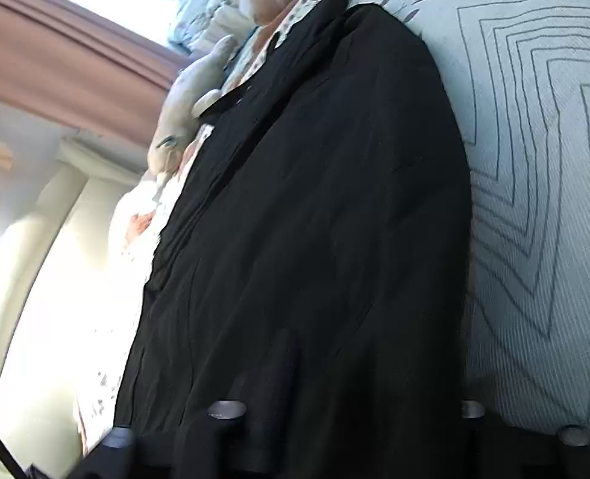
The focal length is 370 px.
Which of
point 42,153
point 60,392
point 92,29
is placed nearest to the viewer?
point 60,392

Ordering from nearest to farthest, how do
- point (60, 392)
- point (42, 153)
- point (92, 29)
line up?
point (60, 392) < point (92, 29) < point (42, 153)

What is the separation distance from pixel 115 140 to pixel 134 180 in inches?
9.91

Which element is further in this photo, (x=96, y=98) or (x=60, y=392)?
(x=96, y=98)

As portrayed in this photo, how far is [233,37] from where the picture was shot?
4.654ft

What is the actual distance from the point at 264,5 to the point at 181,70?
0.78 metres

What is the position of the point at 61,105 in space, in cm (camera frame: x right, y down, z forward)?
(-127.7, -71.1, 164.8)

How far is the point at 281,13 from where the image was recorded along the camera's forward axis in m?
0.89

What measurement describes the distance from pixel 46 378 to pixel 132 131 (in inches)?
50.29

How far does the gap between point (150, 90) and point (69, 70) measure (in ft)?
1.56

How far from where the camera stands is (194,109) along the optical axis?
1.34 meters

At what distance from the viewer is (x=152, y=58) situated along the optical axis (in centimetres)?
150.6

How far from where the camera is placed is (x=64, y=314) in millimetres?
1260

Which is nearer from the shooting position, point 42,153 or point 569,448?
point 569,448

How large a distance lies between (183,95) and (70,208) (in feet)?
2.74

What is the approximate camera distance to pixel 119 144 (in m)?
1.86

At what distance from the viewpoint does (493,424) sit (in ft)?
0.23

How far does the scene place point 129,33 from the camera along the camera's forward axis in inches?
55.23

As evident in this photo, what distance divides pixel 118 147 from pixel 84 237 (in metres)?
0.58

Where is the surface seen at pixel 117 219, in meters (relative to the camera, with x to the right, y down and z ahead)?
(-0.852, -0.101, 1.661)

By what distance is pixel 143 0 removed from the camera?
1.64 metres

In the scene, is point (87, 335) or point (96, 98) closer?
point (87, 335)

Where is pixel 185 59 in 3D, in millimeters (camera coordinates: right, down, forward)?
(-533, -831, 1562)
